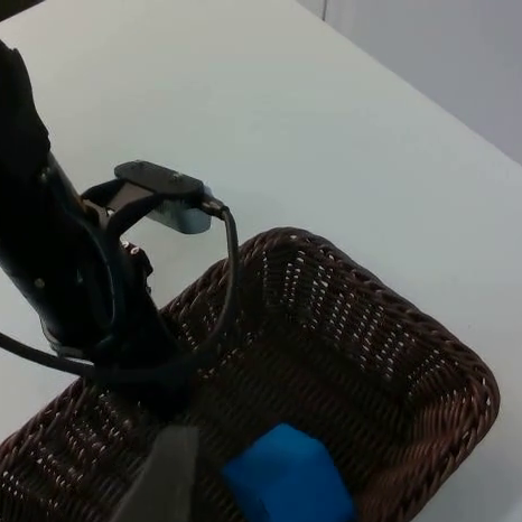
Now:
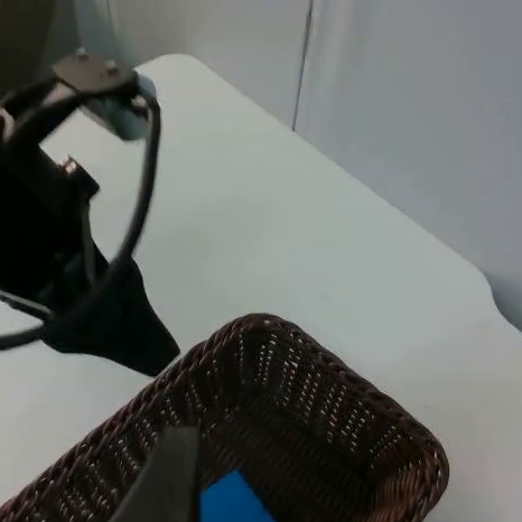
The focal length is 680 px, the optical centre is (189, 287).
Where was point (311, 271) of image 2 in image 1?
[343, 180]
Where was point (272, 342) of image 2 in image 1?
[300, 259]
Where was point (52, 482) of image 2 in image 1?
[58, 414]
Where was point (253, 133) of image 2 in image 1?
[278, 25]
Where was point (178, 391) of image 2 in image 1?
[195, 315]
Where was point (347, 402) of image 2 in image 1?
[384, 324]
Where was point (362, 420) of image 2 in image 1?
[400, 344]
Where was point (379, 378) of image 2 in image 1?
[418, 296]
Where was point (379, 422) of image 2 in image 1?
[419, 346]
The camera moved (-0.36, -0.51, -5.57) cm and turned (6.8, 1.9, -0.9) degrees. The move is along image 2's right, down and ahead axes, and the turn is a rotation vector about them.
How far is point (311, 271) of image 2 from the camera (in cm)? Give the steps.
In image 1: (343, 180)
Lens distortion: small
With the camera's turn undone = (343, 180) rotated by (-6.8, -1.9, 0.9) degrees = (319, 264)
Parallax in x = 319 - 311 = 8 px, too small to triangulate
Estimated depth ≈ 66.2 cm
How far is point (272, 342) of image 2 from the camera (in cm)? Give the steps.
In image 1: (300, 259)
Lens distortion: small
With the camera's turn undone = (300, 259) rotated by (-6.8, -1.9, 0.9) degrees = (277, 341)
Parallax in x = 277 - 272 = 5 px, too small to triangulate
Estimated depth ≈ 54.5 cm
